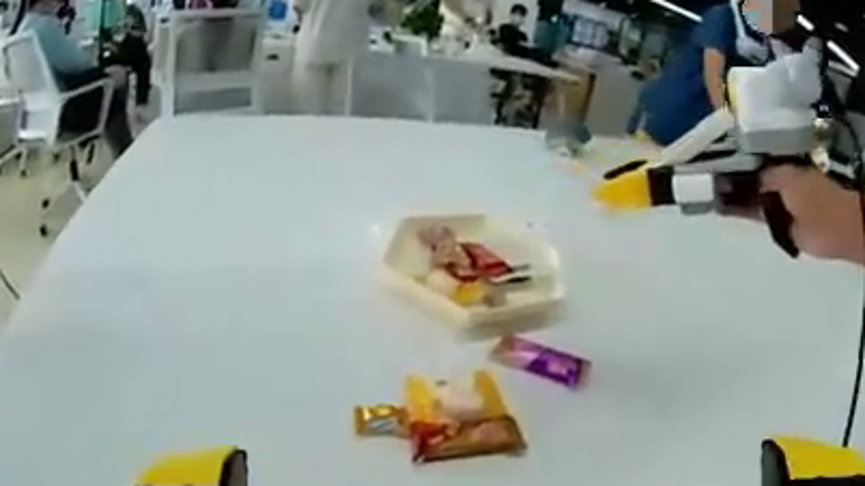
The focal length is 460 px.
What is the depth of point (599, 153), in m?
1.200
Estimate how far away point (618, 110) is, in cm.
498.3
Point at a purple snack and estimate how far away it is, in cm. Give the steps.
Location: (515, 351)
Opposite edges: (498, 346), (585, 376)
Span in the image = sqrt((585 - 498)**2 + (376 - 346)**2) = 92 px
Actual span ~ 8.5 cm
Distance from the camera = focal length * actual span / span in the image = 460 * 8.5 / 92 = 42.5 cm
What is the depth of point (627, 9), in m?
5.349
